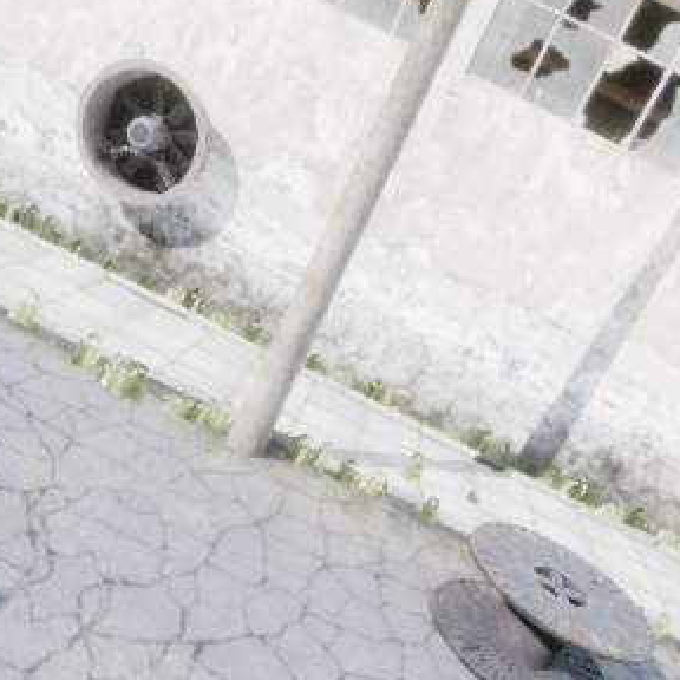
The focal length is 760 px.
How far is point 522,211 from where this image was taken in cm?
1272

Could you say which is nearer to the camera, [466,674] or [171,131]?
[466,674]

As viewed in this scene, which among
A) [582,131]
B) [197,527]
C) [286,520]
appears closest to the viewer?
[197,527]

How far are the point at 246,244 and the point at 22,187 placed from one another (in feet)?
13.7

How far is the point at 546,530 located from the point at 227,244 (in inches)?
281

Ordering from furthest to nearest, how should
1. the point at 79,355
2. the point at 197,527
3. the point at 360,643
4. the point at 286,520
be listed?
the point at 79,355 > the point at 286,520 > the point at 197,527 > the point at 360,643

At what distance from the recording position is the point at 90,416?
8410 millimetres

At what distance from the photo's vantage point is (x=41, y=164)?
530 inches

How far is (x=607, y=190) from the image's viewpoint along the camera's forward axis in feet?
41.0

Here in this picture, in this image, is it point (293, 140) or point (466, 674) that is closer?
point (466, 674)

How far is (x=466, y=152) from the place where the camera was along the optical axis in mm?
12629

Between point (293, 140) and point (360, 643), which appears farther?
point (293, 140)

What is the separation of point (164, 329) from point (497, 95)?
6.39m

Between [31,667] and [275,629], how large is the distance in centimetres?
219

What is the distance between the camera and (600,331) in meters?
13.0

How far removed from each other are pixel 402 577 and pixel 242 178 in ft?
25.0

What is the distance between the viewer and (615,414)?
13245 mm

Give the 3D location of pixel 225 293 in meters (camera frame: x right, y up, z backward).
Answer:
(-2.07, 0.76, -13.58)

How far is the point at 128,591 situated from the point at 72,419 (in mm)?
2766

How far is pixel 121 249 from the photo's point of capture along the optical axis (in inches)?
536

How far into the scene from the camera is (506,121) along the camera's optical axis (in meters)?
12.5

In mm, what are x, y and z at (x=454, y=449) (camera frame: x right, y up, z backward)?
(1949, -1946, -12966)

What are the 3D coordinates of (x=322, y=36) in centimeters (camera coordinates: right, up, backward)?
(-31, 470, -1251)
